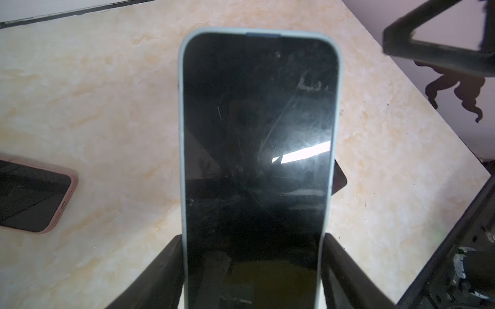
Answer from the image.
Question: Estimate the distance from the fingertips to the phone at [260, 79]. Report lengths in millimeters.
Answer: 81 millimeters

